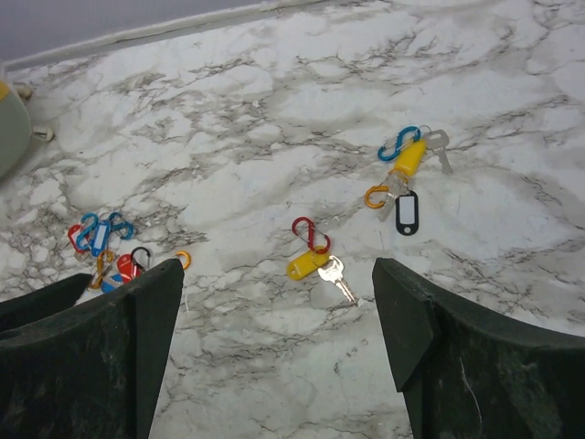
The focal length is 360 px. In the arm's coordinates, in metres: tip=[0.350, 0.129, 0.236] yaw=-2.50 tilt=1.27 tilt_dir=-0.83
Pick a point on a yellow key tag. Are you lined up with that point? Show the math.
Yellow key tag: at (309, 261)
Going straight down, the gripper lands at: (353, 320)
Gap right in the image ≈ -0.040 m
Gap up in the image ≈ 0.061 m
Image right, in the arm's axes = (cos(yaw), sin(yaw)) = (cos(-2.50), sin(-2.50)) = (-0.801, -0.598)
Image up, in the arm's axes = (-sin(yaw), cos(yaw)) = (0.598, -0.801)
Move = gap right × image right + gap up × image up = -0.040 × (-0.801, -0.598) + 0.061 × (0.598, -0.801) = (0.069, -0.025) m
Target = tip + move = (0.350, 0.129) + (0.069, -0.025) = (0.419, 0.104) m
Distance to move = √(0.069² + (-0.025)²) = 0.073 m
Lined up (within 0.02 m)? 0.073 ≥ 0.02, so no
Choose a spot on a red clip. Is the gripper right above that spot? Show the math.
Red clip: at (302, 219)
Going straight down, the gripper lands at: (353, 320)
Gap right in the image ≈ -0.047 m
Gap up in the image ≈ 0.109 m
Image right, in the arm's axes = (cos(yaw), sin(yaw)) = (cos(-2.50), sin(-2.50)) = (-0.801, -0.598)
Image up, in the arm's axes = (-sin(yaw), cos(yaw)) = (0.598, -0.801)
Move = gap right × image right + gap up × image up = -0.047 × (-0.801, -0.598) + 0.109 × (0.598, -0.801) = (0.103, -0.059) m
Target = tip + move = (0.350, 0.129) + (0.103, -0.059) = (0.453, 0.070) m
Distance to move = √(0.103² + (-0.059)²) = 0.119 m
Lined up (within 0.02 m)? 0.119 ≥ 0.02, so no
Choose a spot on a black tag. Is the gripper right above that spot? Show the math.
Black tag: at (407, 203)
Going straight down, the gripper lands at: (353, 320)
Gap right in the image ≈ 0.064 m
Gap up in the image ≈ 0.113 m
Image right, in the arm's axes = (cos(yaw), sin(yaw)) = (cos(-2.50), sin(-2.50)) = (-0.801, -0.598)
Image up, in the arm's axes = (-sin(yaw), cos(yaw)) = (0.598, -0.801)
Move = gap right × image right + gap up × image up = 0.064 × (-0.801, -0.598) + 0.113 × (0.598, -0.801) = (0.016, -0.129) m
Target = tip + move = (0.350, 0.129) + (0.016, -0.129) = (0.366, 0.000) m
Distance to move = √(0.016² + (-0.129)²) = 0.130 m
Lined up (within 0.02 m)? 0.130 ≥ 0.02, so no
